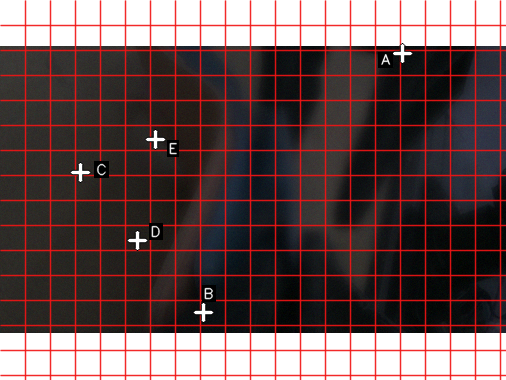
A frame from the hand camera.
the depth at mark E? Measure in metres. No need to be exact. 0.26m.
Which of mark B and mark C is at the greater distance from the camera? Mark C.
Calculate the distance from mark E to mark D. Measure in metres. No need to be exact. 0.06m.
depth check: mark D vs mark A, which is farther Mark D.
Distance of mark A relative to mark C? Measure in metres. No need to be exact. 0.15m.
